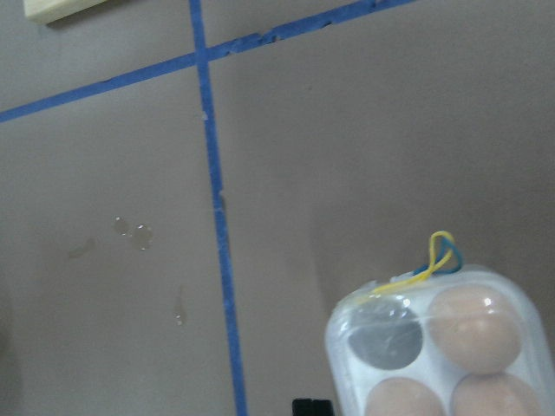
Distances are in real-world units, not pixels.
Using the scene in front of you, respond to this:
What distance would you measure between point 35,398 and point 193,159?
1.007ft

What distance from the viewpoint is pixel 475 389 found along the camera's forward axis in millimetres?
205

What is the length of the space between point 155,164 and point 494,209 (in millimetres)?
249

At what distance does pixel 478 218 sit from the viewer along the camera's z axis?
0.792 ft

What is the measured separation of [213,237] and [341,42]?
0.169m

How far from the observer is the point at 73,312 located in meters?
0.376

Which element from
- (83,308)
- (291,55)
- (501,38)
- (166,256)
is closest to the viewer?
(501,38)

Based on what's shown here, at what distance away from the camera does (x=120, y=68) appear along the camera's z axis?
1.110ft

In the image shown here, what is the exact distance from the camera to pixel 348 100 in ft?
0.880

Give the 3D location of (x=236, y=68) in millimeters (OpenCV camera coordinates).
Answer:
(-31, -102, 297)

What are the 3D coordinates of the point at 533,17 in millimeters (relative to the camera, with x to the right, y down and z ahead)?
(144, -107, 225)

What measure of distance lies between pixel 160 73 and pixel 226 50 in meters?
0.061

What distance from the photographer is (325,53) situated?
0.892 ft

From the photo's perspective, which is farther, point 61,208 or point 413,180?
point 61,208

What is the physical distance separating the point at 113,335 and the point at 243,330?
0.133m

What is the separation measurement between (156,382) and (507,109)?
0.334 meters

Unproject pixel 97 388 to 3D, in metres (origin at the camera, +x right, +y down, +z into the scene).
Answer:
(-0.167, 0.168, 0.370)

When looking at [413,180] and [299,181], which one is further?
[299,181]

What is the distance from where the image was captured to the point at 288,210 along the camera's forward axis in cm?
28.8

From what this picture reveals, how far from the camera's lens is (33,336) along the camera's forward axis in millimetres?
399

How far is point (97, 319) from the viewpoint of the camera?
364 millimetres

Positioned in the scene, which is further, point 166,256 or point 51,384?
point 51,384

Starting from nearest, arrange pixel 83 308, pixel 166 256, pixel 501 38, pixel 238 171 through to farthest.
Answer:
pixel 501 38 < pixel 238 171 < pixel 166 256 < pixel 83 308
